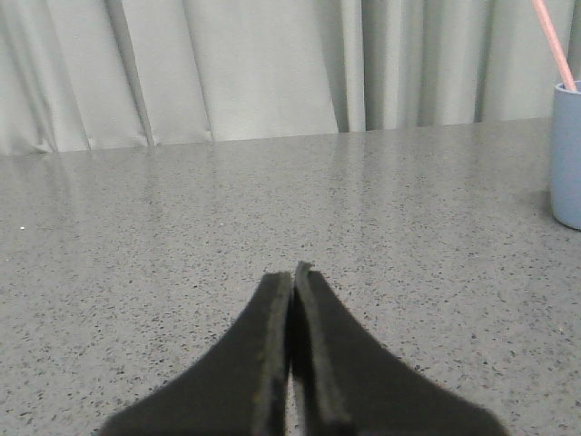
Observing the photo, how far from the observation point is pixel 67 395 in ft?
0.71

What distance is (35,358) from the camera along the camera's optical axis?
0.24 meters

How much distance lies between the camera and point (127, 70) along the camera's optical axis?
2.098 feet

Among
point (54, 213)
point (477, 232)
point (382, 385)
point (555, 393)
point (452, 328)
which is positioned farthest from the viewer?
point (54, 213)

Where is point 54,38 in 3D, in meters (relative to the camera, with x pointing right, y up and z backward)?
(-0.329, 0.220, -0.622)

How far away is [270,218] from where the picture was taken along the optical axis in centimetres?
40.0

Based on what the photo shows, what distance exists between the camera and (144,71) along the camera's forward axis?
633 millimetres

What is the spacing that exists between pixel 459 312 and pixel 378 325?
0.162ft

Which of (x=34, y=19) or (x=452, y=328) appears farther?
(x=34, y=19)

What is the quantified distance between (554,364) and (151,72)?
0.59m

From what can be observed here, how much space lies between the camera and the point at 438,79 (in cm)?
70.2

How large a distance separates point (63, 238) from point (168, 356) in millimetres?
204

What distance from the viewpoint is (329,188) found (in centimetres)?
46.6

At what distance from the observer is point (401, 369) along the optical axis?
0.07 metres

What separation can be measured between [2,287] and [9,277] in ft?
0.05

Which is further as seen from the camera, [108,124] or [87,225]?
[108,124]

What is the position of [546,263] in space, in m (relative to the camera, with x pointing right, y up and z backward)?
(0.173, -0.045, -0.304)

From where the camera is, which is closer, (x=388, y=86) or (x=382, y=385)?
(x=382, y=385)

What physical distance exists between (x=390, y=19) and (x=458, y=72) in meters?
0.13

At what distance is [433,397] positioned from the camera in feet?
0.21

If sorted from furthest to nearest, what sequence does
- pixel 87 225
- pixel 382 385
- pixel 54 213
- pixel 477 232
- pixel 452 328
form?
pixel 54 213, pixel 87 225, pixel 477 232, pixel 452 328, pixel 382 385

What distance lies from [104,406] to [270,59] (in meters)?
0.54

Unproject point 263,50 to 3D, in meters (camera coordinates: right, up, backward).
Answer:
(-0.040, 0.214, -0.648)
